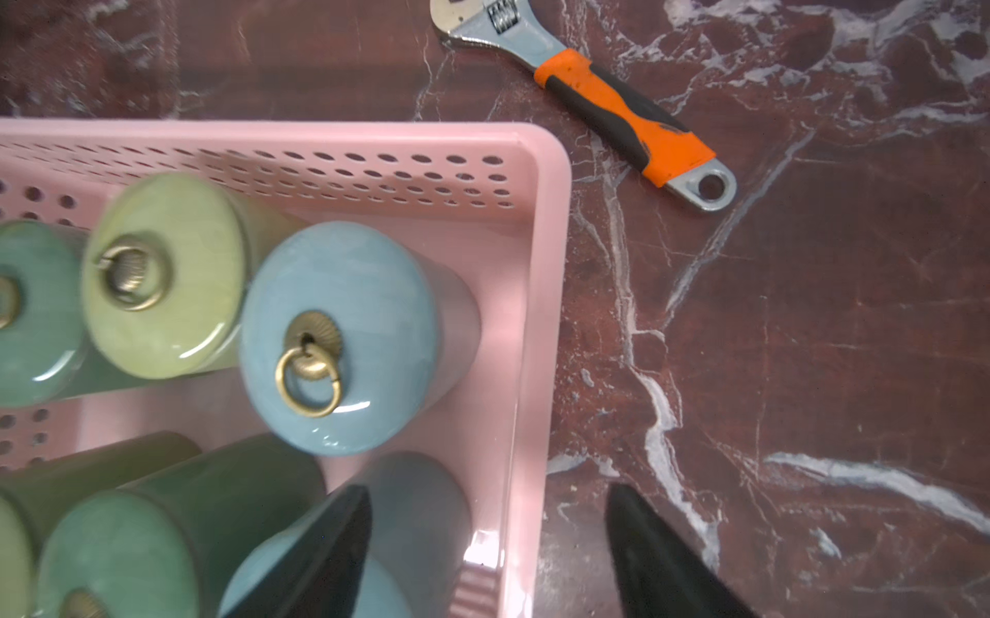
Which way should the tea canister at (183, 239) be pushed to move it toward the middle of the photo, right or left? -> right
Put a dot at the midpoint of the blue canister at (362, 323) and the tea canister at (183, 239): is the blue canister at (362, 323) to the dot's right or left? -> right
